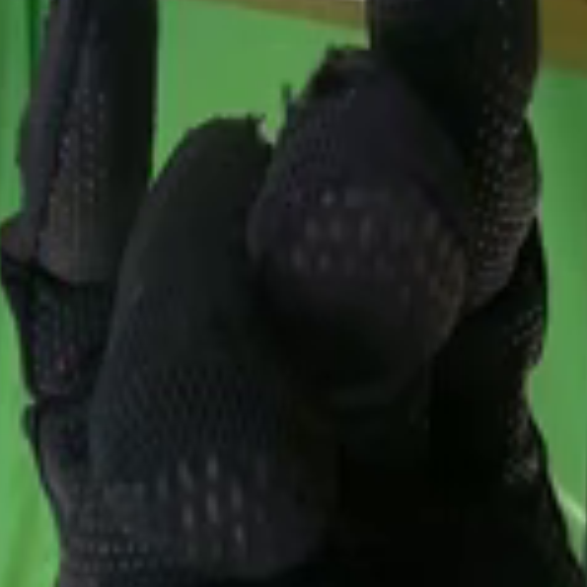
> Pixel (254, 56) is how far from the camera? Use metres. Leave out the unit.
1.188
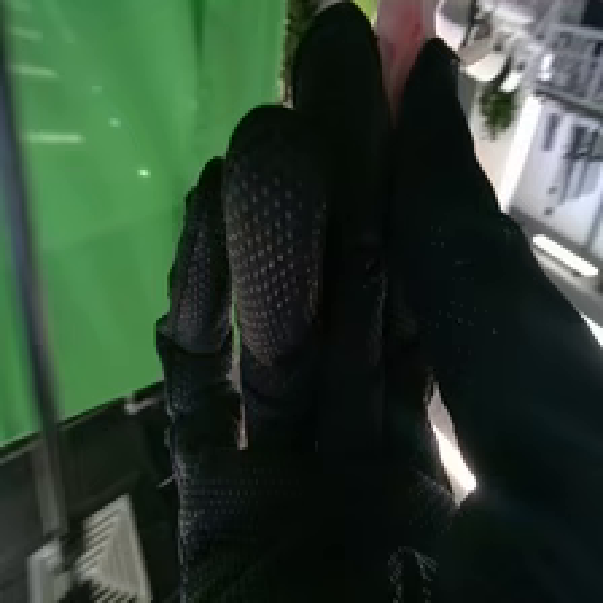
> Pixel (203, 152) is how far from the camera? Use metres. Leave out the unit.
1.136
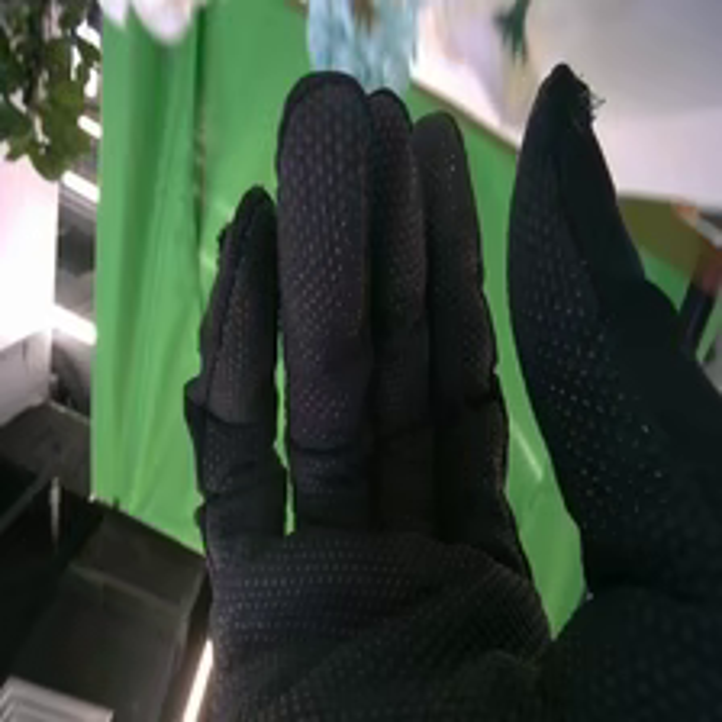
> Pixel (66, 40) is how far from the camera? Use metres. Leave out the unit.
2.099
